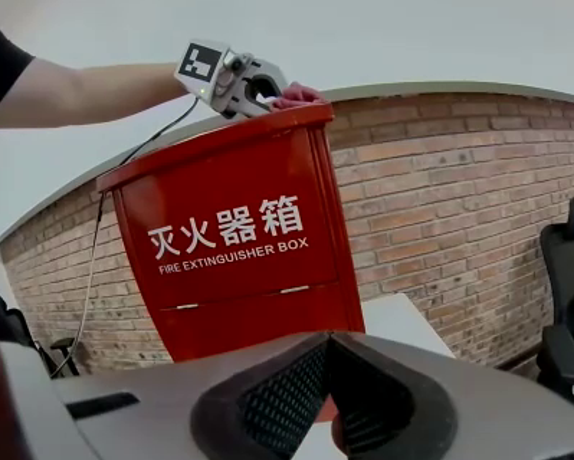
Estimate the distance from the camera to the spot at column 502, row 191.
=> 59.6cm
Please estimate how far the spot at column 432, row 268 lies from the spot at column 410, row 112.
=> 57.6cm
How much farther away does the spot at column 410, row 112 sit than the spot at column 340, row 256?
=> 32.7cm
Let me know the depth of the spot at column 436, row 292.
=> 71.1cm
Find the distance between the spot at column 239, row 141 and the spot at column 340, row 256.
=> 18.9cm
